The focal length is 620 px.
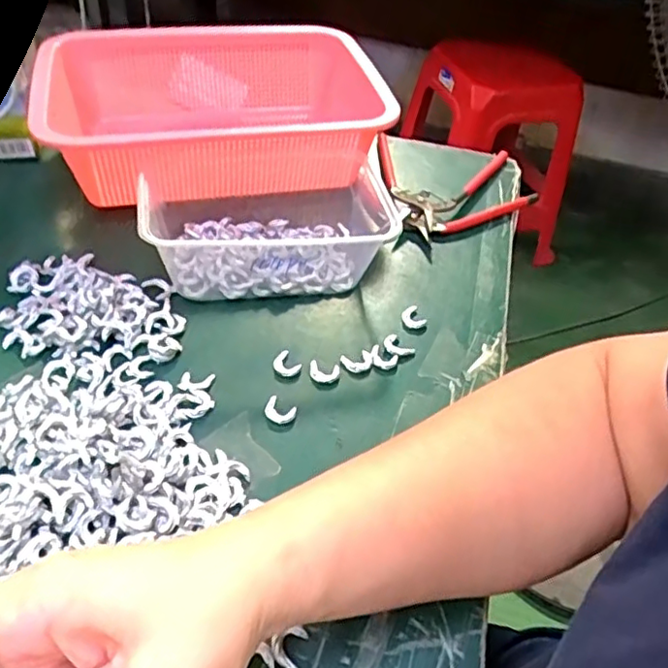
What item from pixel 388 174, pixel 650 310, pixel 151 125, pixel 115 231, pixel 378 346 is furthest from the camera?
pixel 650 310

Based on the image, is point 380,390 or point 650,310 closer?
point 380,390

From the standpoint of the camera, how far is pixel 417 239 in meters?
0.472

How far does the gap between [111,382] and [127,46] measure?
1.059 ft

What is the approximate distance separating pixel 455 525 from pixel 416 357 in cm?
15.8

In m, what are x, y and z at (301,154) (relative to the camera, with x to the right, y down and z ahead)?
(-0.024, -0.132, 0.458)

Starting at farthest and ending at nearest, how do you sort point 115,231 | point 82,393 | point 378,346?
point 115,231 → point 378,346 → point 82,393

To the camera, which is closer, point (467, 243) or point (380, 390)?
point (380, 390)

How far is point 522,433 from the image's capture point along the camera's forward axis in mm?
276

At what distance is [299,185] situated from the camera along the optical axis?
0.489m

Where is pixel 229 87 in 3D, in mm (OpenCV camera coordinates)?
(-96, -225, 568)

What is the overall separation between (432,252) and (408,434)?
21.2 centimetres

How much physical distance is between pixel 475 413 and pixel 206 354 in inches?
6.75

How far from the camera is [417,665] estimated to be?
0.271m

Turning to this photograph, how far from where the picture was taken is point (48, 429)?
0.327 m

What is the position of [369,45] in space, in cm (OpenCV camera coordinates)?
(10.4, -84.1, 181.4)

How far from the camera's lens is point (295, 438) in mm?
347

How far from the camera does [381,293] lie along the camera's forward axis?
1.422 ft

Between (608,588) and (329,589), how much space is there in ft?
0.325

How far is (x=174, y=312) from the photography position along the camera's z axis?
40.1 centimetres

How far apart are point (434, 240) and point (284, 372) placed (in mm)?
173

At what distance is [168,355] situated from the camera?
0.375 metres

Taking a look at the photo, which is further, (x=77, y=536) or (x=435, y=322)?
(x=435, y=322)
